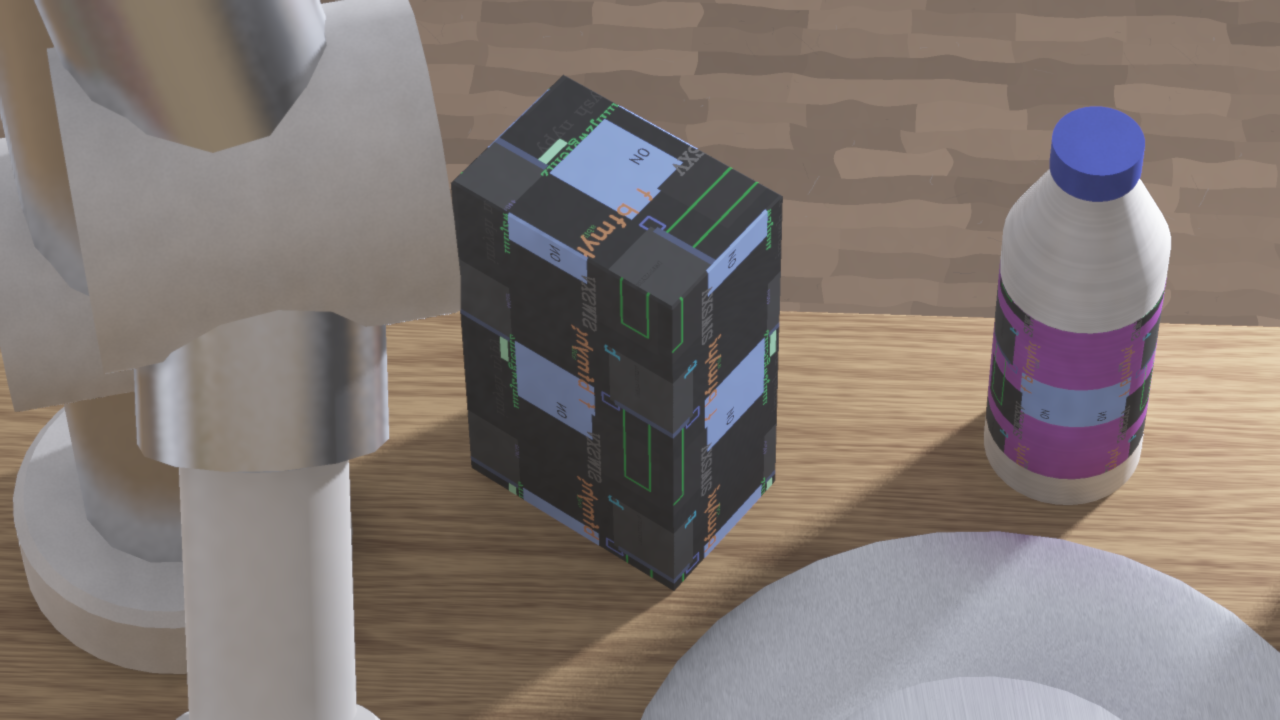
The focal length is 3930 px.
Operator: Depth estimate for the bottle near 1077,316, please.
Robot: 1.30 m
Operator: How far from the camera would you say pixel 727,698 is?
Robot: 1.31 m
Operator: Measure the straight-line distance from the bottle near 1077,316 to pixel 943,297.
Robot: 1.22 m
